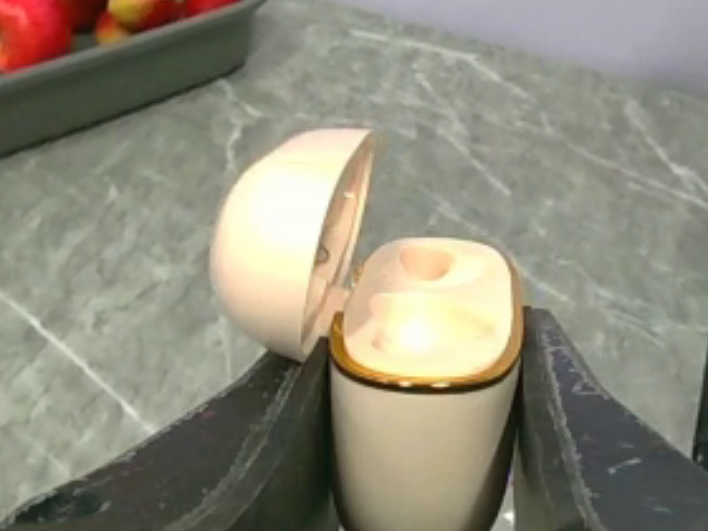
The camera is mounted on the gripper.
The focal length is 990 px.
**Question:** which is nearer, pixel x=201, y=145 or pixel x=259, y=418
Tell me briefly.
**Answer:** Should be pixel x=259, y=418.

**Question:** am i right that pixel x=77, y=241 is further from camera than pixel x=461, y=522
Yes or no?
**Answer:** yes

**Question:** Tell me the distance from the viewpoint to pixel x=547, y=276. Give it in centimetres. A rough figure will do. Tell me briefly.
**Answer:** Somewhere near 57 centimeters.

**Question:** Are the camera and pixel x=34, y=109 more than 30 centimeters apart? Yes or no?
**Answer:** yes

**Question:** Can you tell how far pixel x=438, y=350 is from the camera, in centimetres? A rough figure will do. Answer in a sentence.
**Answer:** Pixel x=438, y=350 sits about 11 centimeters away.

